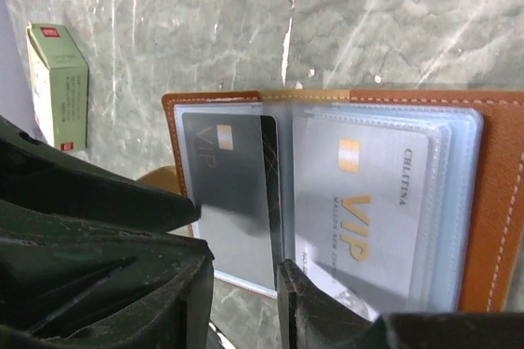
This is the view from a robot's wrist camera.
Moving the small box at column 58, row 67 toward the white VIP card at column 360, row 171: up or down, as seen in the picture?

Down.

Someone wants to drag the brown card holder at column 515, row 115 to the small box at column 58, row 67. Do they drag it right or left in the picture?

Left.

quick one: does the white VIP card move right or left to get to the small box at column 58, row 67?

Left.

When the brown card holder at column 515, row 115 is moved over to the small box at column 58, row 67, does it end up farther from the camera or closer to it?

Farther.

does moving the white VIP card to the small box at column 58, row 67 mean bringing it closer to the camera or farther from the camera?

Farther.

